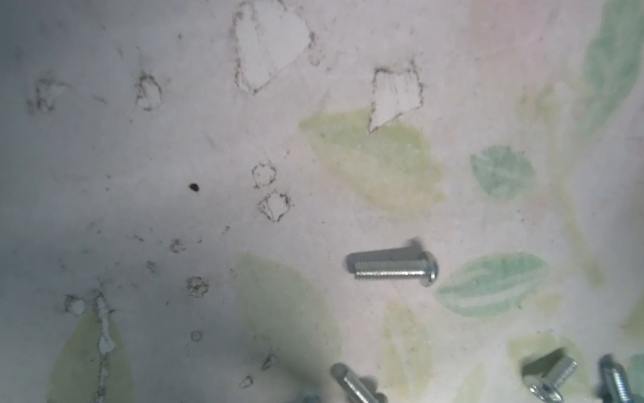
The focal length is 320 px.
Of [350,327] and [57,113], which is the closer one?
[57,113]

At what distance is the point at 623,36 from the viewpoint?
10.4 cm

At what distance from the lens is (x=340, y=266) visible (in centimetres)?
9.6

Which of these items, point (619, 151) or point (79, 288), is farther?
point (619, 151)

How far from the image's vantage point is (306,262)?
9.4cm

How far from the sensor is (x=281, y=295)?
0.308 feet

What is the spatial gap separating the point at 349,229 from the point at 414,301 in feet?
0.103

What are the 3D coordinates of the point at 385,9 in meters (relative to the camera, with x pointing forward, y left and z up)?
(0.091, -0.015, 0.044)

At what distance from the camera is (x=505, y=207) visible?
104mm

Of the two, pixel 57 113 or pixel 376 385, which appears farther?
pixel 376 385

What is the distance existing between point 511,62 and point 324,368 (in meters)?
0.098

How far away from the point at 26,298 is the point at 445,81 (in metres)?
0.127

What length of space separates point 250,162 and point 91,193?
4.2 cm

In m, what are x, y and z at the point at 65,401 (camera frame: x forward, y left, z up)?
(0.085, 0.078, -0.056)

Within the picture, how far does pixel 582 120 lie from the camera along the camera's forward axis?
105 millimetres

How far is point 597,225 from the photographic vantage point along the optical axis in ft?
0.365

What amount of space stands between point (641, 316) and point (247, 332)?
0.451ft

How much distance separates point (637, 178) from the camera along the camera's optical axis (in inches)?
4.39

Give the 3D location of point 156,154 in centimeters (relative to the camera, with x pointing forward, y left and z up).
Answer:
(8.4, 4.3, 1.1)

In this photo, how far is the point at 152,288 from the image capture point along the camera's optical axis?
0.087m

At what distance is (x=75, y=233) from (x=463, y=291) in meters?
0.115
